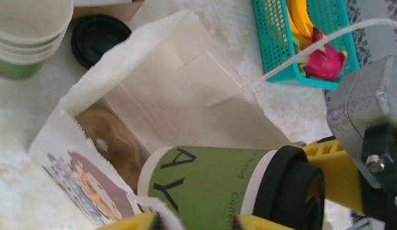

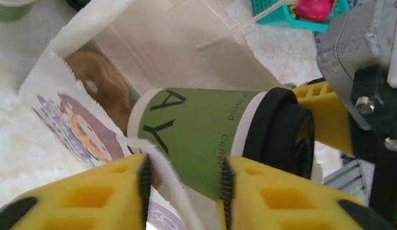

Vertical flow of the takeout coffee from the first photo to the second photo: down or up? Up
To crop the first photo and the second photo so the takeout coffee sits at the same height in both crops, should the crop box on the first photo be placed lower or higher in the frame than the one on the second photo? Lower
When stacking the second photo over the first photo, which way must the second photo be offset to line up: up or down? Down
